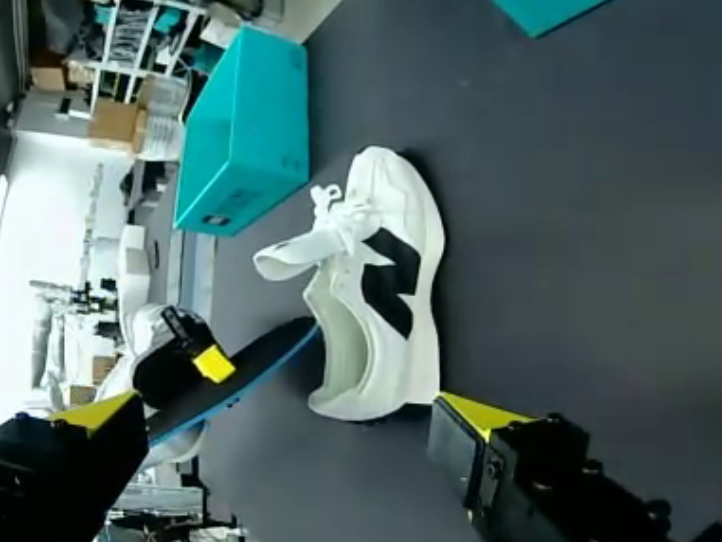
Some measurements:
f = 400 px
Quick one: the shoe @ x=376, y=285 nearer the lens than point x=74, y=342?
yes
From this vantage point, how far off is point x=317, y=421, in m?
0.544 meters
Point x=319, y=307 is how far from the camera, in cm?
39.7 centimeters
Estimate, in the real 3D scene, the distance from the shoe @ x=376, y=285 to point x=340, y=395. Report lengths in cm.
10.4 centimeters
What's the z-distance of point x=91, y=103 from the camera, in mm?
3697 millimeters
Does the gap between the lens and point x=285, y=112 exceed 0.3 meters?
yes
